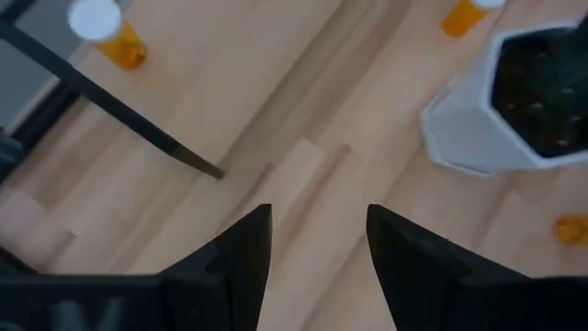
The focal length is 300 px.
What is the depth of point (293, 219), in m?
0.370
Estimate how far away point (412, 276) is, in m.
0.075
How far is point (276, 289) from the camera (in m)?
0.358
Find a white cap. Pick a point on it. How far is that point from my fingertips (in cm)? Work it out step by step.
Where the fingertips would meet: pixel (323, 220), depth ≈ 11.0 cm
White cap: pixel (95, 15), depth ≈ 26.6 cm
Forward = object depth - fingertip depth = 26.6 - 11.0 = 15.6 cm
Right of the fingertips ≈ -19.2 cm
Down from the fingertips ≈ -15.8 cm
Straight-line distance = √(forward² + right² + down²) = √(15.6² + (-19.2)² + (-15.8)²) = 29.4 cm
